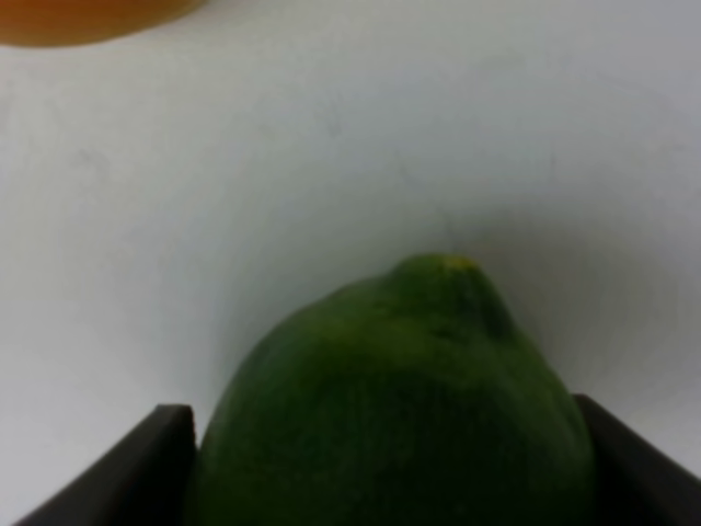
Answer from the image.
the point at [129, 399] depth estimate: 15.1 cm
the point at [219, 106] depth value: 13.1 cm
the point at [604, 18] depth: 12.3 cm
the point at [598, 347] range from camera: 14.2 cm
